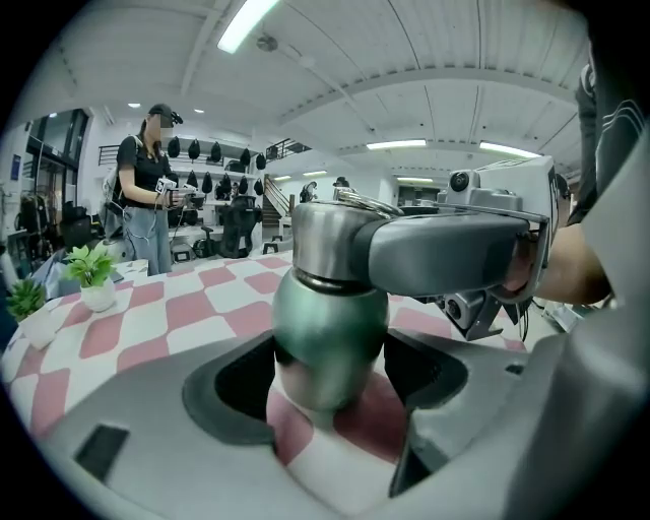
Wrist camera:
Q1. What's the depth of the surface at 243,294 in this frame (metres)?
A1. 0.226 m from the camera.

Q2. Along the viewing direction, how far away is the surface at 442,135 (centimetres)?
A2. 214.5 cm from the camera.

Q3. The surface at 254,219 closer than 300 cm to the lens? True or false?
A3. true

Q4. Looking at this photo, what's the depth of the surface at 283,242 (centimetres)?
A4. The surface at 283,242 sits about 139.8 cm away.

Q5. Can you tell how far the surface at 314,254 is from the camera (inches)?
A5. Roughly 3.0 in from the viewpoint.

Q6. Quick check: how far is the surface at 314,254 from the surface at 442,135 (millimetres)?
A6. Approximately 3946 mm.

